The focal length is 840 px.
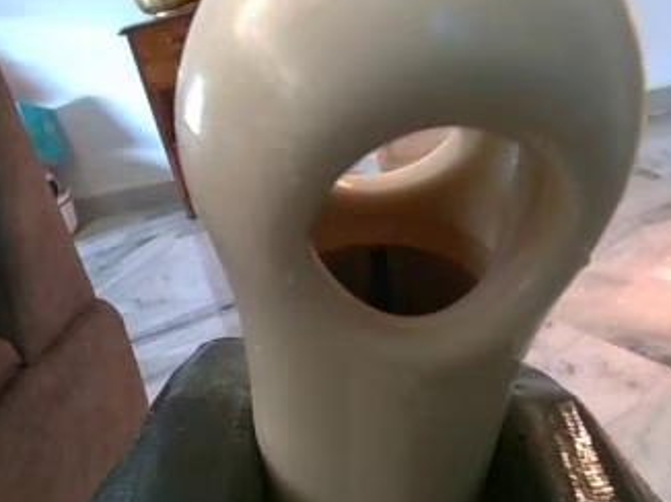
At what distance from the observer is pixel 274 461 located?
6.8 cm

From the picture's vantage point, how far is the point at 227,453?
69mm

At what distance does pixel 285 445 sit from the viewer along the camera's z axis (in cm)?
6.7

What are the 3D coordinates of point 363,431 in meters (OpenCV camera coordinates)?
(0.002, 0.014, 0.063)

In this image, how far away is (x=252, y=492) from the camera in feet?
0.222

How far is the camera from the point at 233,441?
7.1 cm

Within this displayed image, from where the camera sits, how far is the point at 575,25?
81 mm

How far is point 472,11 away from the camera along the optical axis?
7.7 centimetres

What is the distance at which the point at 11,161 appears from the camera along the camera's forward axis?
1063 mm

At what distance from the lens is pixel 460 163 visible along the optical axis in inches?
2.72
